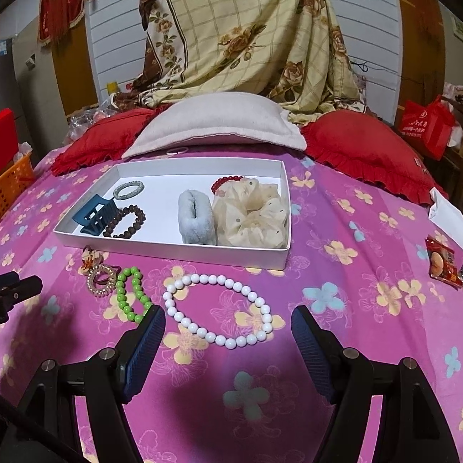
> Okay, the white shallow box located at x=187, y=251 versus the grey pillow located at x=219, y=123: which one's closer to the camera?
The white shallow box.
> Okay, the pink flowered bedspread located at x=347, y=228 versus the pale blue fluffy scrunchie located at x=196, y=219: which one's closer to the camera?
The pale blue fluffy scrunchie.
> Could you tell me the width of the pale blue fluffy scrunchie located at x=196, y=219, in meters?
0.036 m.
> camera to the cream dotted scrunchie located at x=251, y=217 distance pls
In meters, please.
0.240 m.
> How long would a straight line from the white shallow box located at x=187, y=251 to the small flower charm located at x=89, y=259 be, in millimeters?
137 mm.
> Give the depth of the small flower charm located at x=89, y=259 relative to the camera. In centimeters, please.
24.6 cm.
